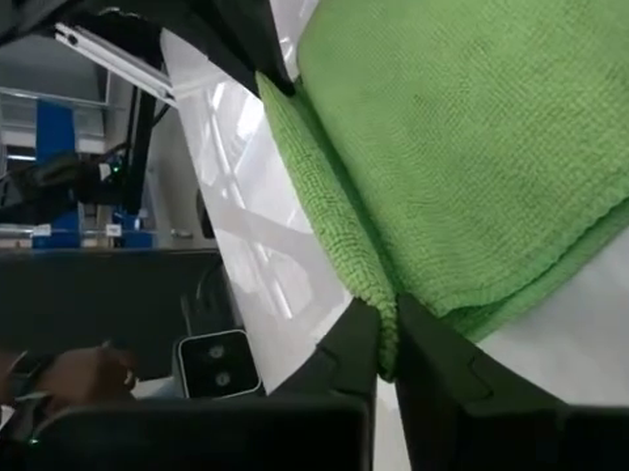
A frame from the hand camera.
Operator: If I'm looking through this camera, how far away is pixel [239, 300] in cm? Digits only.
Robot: 26.8
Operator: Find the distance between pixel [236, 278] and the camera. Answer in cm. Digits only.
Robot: 27.1
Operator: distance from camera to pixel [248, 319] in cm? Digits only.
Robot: 25.6
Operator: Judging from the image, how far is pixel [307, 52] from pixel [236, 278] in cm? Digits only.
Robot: 14.2
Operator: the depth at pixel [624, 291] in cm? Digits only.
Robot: 8.7
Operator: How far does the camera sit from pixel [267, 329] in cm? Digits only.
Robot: 23.4
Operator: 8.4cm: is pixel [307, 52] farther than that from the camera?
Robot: yes
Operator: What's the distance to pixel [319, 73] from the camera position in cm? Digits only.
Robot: 18.4
